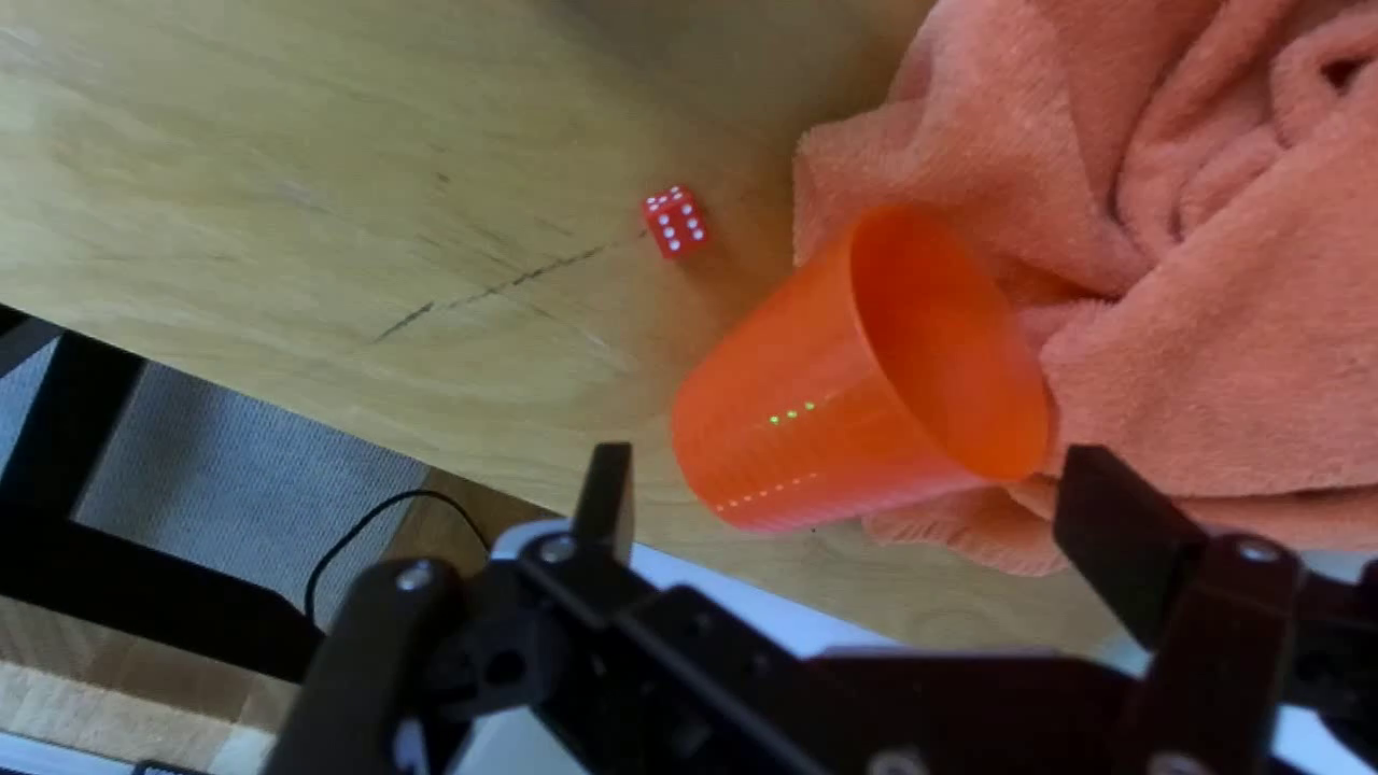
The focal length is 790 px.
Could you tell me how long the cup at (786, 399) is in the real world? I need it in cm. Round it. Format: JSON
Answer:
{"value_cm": 10}
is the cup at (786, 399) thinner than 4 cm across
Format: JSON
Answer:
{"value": false}
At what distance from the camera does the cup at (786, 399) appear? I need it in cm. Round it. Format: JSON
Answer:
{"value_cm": 19}
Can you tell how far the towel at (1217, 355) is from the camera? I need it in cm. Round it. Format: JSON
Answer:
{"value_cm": 19}
